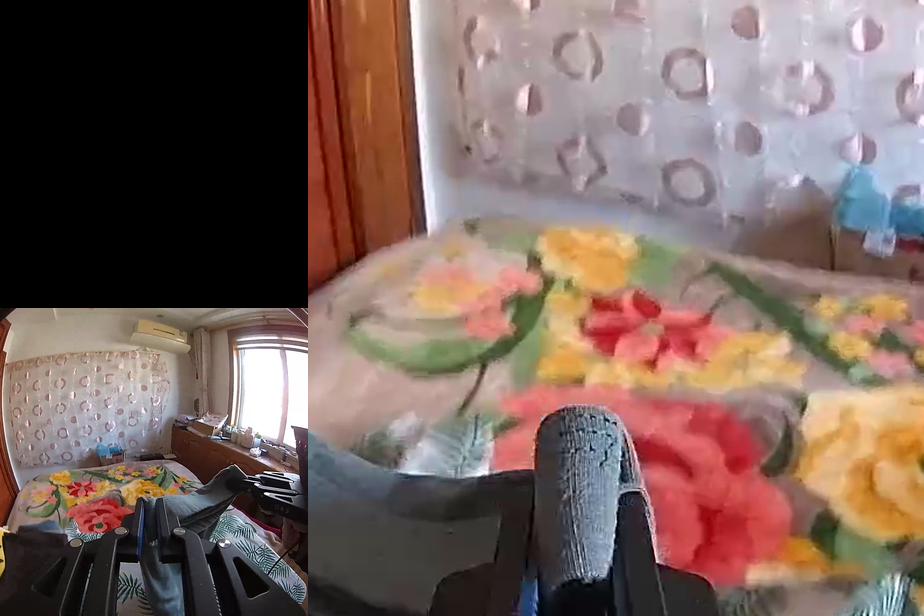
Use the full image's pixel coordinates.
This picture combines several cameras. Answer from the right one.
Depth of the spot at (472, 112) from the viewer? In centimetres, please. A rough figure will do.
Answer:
Roughly 239cm.
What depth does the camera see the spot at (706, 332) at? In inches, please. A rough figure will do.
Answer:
Roughly 44in.
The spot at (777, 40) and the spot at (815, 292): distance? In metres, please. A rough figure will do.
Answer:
Roughly 0.94m.
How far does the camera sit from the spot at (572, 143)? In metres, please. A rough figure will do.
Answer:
Roughly 2.28m.
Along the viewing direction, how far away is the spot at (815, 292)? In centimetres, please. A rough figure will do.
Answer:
Roughly 128cm.
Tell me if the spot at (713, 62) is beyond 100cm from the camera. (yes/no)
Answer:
Yes.
